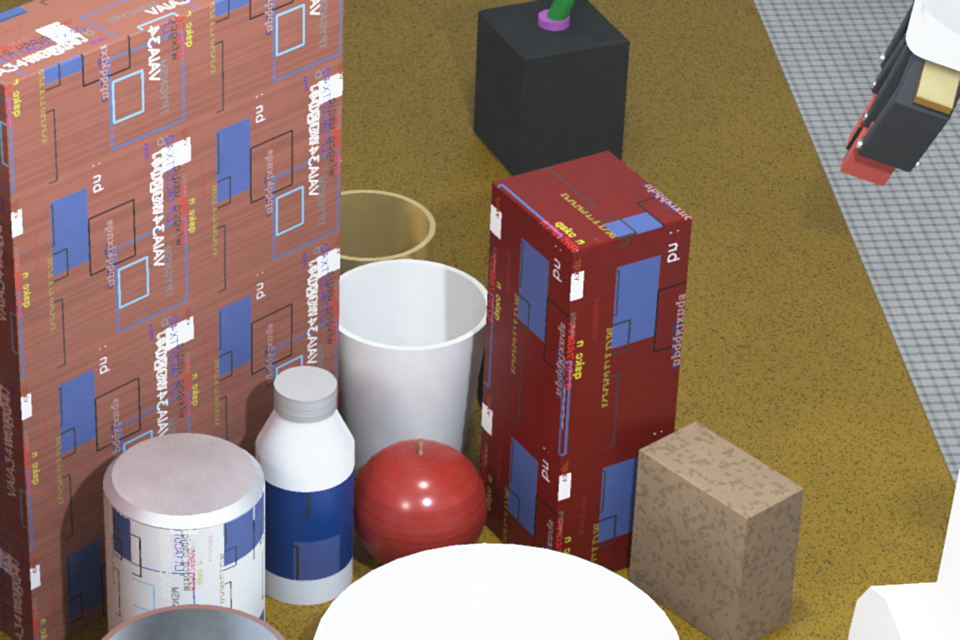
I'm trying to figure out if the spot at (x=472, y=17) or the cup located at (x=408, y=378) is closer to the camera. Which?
the cup located at (x=408, y=378)

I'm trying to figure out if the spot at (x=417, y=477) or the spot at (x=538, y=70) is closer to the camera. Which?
the spot at (x=417, y=477)

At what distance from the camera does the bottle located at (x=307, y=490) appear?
1.49 m

